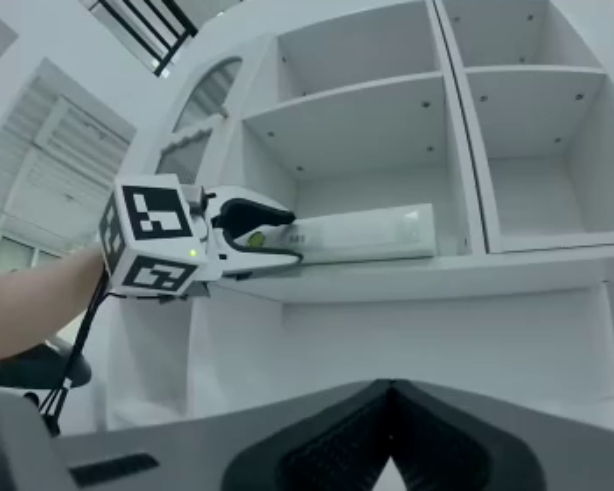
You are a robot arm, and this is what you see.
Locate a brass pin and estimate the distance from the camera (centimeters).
Not in view.
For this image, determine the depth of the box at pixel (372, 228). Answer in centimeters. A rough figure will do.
29
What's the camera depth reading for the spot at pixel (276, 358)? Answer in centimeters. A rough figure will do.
56
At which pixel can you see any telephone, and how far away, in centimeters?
Not in view.
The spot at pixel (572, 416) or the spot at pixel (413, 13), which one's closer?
spot at pixel (572, 416)
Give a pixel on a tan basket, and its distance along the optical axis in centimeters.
Not in this picture.
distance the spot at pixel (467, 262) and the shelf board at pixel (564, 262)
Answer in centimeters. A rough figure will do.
11
